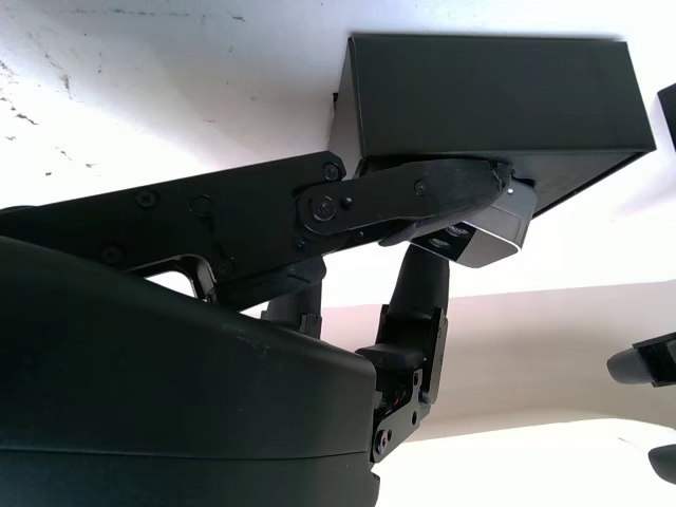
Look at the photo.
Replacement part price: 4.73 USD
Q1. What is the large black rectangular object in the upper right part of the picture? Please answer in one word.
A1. Box

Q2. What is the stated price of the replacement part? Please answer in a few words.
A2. 4.73 USD

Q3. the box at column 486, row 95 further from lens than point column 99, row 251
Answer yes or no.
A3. yes

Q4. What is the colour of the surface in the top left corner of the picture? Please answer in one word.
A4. White

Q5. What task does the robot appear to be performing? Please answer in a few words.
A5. Handling a small grey object

